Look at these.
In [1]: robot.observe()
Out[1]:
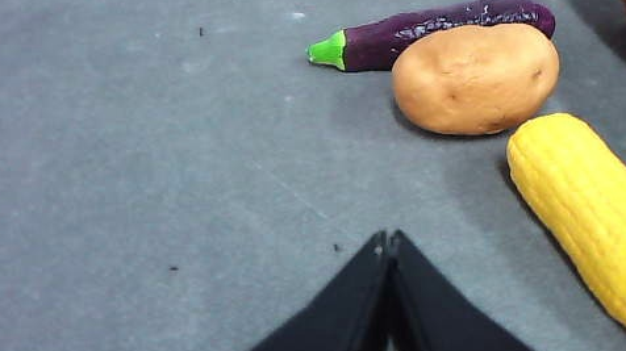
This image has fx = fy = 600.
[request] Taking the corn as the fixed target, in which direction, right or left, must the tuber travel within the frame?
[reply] Right
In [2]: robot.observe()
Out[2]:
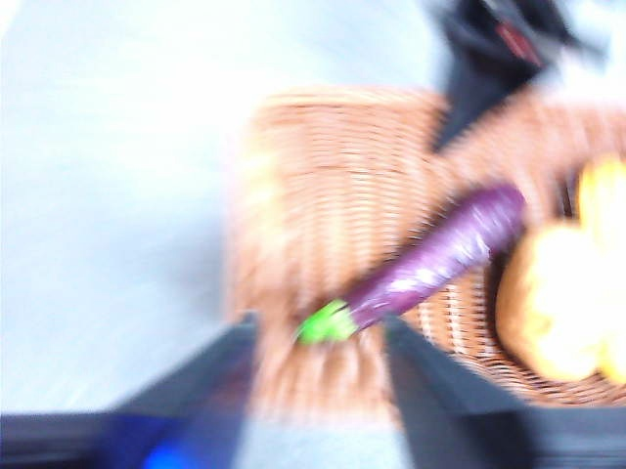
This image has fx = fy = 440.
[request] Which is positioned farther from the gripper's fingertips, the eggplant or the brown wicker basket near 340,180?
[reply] The brown wicker basket
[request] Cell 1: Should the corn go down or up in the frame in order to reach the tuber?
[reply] Up
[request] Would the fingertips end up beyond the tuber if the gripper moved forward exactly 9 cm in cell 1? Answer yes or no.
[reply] No
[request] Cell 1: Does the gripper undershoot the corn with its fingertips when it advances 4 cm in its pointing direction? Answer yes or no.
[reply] Yes
